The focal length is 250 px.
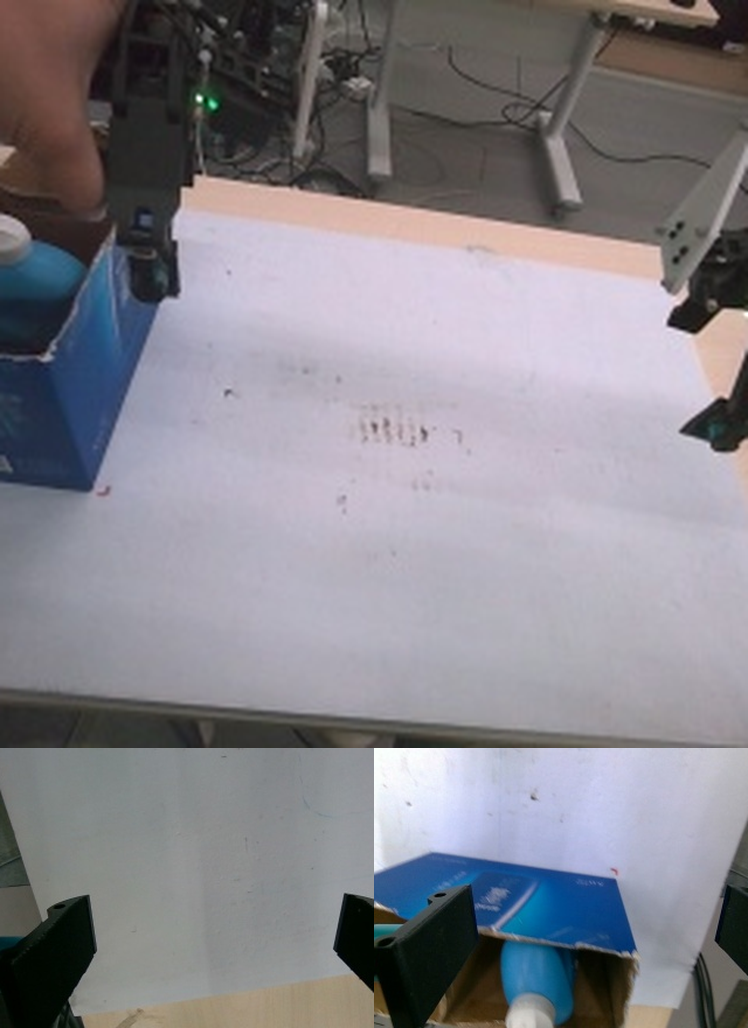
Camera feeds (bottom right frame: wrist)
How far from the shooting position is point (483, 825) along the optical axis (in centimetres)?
32.1

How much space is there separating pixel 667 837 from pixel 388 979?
12.16 inches

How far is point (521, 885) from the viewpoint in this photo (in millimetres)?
268

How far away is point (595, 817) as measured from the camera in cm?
30.4

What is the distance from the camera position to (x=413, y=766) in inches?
11.94

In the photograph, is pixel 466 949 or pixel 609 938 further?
pixel 609 938

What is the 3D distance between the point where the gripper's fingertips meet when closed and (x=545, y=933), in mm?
85

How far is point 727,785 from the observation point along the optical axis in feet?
0.910

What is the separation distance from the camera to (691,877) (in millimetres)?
320

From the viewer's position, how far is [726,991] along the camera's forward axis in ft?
4.075

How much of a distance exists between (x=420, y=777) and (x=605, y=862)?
24.6cm

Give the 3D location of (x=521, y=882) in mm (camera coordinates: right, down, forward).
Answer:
(-42, -6, 277)

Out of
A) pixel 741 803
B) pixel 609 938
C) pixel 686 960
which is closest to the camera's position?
pixel 609 938

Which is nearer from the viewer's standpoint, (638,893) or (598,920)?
(598,920)

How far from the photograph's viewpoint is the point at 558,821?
1.017ft

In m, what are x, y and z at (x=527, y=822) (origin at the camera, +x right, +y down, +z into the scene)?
(-0.040, -0.081, 0.314)

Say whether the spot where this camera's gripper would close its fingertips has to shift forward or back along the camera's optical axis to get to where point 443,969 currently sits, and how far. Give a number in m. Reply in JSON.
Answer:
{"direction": "back", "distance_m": 0.033}

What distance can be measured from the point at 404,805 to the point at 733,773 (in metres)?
0.389

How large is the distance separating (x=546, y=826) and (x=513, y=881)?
0.277 feet

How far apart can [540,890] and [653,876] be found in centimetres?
15.4

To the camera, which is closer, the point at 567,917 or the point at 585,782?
the point at 567,917

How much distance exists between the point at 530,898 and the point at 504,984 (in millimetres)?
80

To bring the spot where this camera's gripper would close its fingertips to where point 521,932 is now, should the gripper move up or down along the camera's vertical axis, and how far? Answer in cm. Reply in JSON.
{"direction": "down", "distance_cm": 2.5}

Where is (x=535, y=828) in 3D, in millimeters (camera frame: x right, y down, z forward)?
(-31, -74, 315)

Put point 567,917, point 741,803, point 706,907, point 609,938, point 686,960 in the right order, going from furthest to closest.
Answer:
point 686,960, point 706,907, point 741,803, point 567,917, point 609,938

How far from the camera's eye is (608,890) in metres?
0.291

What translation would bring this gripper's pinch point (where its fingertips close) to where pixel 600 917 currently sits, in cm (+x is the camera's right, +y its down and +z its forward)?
(1.9, 1.9, 11.1)
